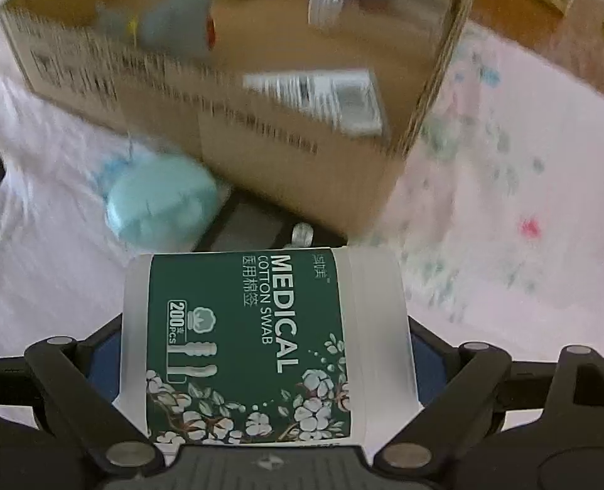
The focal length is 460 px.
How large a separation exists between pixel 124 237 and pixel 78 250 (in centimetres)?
3.1

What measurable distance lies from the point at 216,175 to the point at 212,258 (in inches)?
5.42

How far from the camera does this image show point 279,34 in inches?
12.05

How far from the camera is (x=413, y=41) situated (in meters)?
0.30

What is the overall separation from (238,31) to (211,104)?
0.13m

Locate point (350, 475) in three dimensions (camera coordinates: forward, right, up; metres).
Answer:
(0.056, 0.007, -0.030)

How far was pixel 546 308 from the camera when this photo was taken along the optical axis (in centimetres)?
24.8

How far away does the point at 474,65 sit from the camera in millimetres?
333

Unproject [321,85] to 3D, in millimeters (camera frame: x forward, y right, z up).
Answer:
(263, 12, 93)

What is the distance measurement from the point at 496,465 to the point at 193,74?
0.18m

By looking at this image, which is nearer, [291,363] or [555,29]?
[291,363]

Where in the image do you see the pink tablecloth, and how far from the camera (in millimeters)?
[537,182], 289 millimeters

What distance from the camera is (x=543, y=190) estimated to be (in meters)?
0.29

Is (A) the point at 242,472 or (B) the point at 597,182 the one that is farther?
(B) the point at 597,182

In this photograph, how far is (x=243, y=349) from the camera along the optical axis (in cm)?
11.4

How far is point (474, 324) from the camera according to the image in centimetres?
23.9

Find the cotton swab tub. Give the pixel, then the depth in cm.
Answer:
(263, 339), 11.6 cm

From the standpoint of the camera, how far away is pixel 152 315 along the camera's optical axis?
115 mm

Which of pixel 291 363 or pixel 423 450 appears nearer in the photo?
pixel 423 450
